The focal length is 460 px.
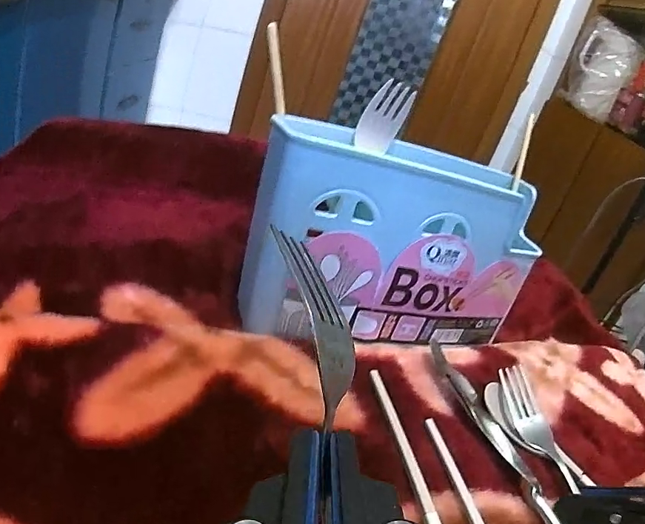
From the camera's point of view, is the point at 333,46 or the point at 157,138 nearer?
the point at 157,138

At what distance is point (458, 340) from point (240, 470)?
186 millimetres

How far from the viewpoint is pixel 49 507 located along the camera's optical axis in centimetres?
12.9

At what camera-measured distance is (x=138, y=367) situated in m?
0.200

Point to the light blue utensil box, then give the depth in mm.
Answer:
[391,239], 244 mm

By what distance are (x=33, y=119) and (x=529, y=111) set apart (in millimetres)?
1423

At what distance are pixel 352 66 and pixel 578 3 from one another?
31.42 inches

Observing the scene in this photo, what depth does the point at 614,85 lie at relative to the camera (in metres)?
1.008

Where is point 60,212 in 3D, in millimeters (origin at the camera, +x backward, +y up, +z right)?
(-288, 40, -186)

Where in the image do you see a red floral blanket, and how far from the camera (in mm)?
[102,232], 285 mm

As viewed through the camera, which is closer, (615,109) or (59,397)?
(59,397)

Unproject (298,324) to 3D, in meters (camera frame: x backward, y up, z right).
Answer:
(-0.258, -0.035, -0.014)

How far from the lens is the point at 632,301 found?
601 mm

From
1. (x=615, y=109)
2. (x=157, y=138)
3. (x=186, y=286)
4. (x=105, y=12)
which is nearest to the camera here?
(x=186, y=286)

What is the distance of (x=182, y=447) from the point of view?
17.2 centimetres

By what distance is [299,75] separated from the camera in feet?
4.500

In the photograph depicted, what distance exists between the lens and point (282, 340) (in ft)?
0.821

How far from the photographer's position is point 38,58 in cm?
65.9

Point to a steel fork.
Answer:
[321,298]

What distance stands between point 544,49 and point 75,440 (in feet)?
5.262

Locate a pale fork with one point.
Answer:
(387, 109)
